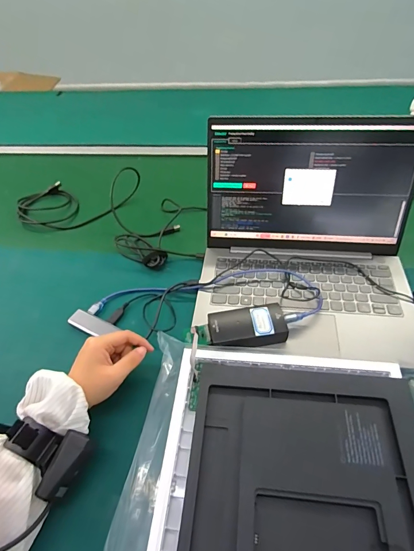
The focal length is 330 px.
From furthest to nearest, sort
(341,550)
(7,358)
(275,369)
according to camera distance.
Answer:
(7,358) → (275,369) → (341,550)

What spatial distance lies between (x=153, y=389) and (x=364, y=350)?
0.286 metres

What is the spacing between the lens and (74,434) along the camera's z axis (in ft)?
1.161

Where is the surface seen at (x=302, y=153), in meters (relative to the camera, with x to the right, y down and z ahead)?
(0.148, -0.187, 0.535)

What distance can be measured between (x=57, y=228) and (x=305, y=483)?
64.4 centimetres

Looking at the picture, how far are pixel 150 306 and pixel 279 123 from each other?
343 mm

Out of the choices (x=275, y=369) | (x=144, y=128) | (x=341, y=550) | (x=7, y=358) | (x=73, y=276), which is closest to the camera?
(x=341, y=550)

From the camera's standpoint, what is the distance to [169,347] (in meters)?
0.455

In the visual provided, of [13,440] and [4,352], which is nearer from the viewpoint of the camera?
[13,440]

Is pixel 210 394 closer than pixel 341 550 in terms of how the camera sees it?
No

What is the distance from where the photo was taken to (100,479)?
1.169 ft

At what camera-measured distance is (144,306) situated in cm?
52.7

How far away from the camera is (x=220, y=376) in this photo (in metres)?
0.412

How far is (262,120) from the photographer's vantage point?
526mm

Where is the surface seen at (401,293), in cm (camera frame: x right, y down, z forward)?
(29.7, 3.0, 51.0)

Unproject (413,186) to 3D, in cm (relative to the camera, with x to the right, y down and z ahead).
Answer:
(32.0, -13.6, 53.1)

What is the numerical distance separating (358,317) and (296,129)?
11.67 inches

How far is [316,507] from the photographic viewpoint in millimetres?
312

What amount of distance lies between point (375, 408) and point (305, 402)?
79 mm

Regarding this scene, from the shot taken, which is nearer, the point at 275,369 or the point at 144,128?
the point at 275,369

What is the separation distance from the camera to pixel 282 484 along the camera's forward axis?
1.058 feet

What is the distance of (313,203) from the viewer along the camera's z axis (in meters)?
0.559

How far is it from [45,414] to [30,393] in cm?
3.6
